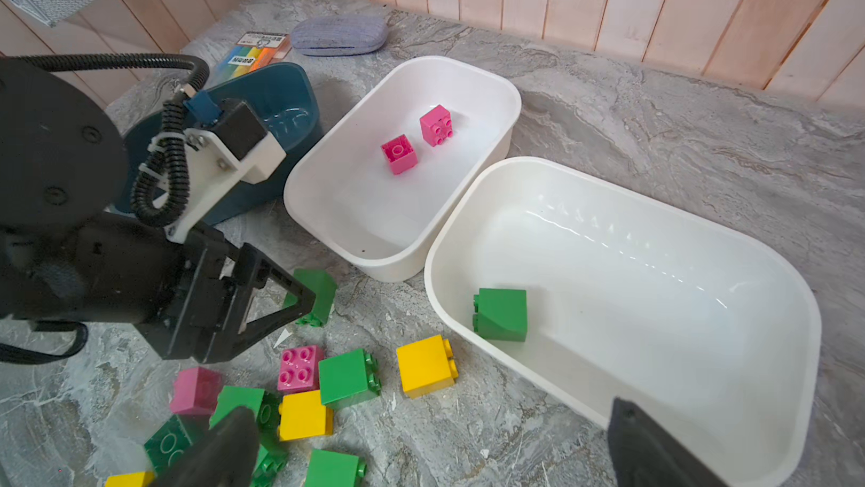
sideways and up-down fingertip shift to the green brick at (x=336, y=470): Left: 0.066 m, down: 0.190 m
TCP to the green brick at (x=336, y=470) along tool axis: 0.099 m
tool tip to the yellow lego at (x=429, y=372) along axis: 0.136 m
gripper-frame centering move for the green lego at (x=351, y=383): Left: 0.058 m, down: 0.147 m
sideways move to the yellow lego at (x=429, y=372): Right: 0.003 m
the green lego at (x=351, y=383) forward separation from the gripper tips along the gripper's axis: 0.137 m
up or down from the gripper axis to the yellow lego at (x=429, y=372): Down
